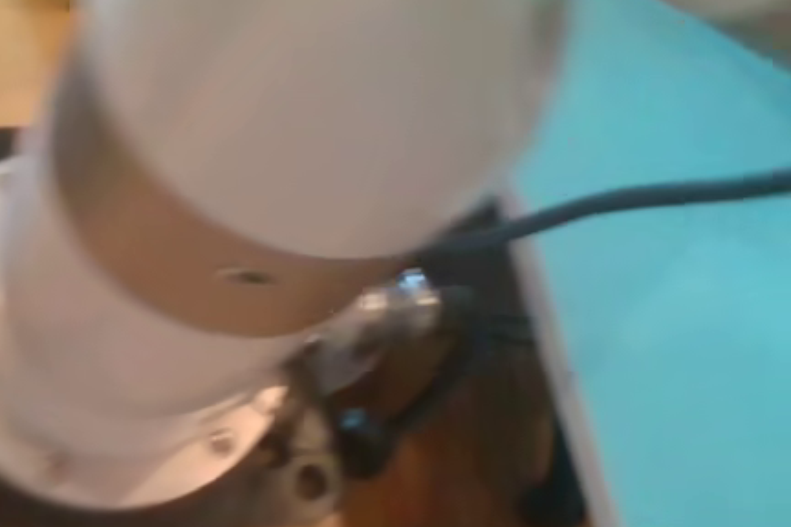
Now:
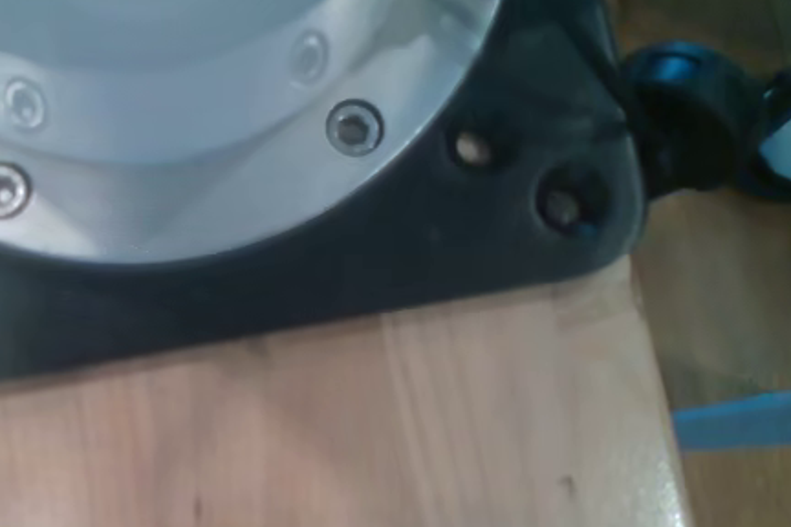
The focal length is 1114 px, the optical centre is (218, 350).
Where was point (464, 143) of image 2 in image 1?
[267, 452]
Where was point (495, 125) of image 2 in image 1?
[282, 447]
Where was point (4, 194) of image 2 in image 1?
[58, 471]
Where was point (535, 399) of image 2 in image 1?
out of view
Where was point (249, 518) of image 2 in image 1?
out of view
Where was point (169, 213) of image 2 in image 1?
[142, 485]
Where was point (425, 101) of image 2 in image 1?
[253, 435]
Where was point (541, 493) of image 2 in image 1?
out of view
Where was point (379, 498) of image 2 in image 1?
out of view
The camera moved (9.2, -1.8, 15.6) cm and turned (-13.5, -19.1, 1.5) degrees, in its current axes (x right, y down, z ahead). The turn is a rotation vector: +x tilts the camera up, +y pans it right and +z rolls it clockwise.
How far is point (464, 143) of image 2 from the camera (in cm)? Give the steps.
Same point in image 1: (267, 452)
Lens distortion: small
Corrected for the turn = (267, 452) rotated by (13.5, 19.1, -1.5) degrees = (662, 177)
Parallax in x = 662 - 464 = 198 px
Pixels from centre = 662 - 218 = 444 px
Depth = (focal length * move right - pixels from centre * move ahead) / parallax = (1114 * 9.2 - 444 * 15.6) / 198 = (10248.8 - 6926.4) / 198 = 3322.4 / 198 = 16.8 cm
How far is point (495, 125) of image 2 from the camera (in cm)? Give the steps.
Same point in image 1: (282, 447)
Lens distortion: small
Corrected for the turn = (282, 447) rotated by (13.5, 19.1, -1.5) degrees = (680, 171)
Parallax in x = 680 - 495 = 185 px
Pixels from centre = 680 - 218 = 462 px
Depth = (focal length * move right - pixels from centre * move ahead) / parallax = (1114 * 9.2 - 462 * 15.6) / 185 = (10248.8 - 7207.2) / 185 = 3041.6 / 185 = 16.4 cm
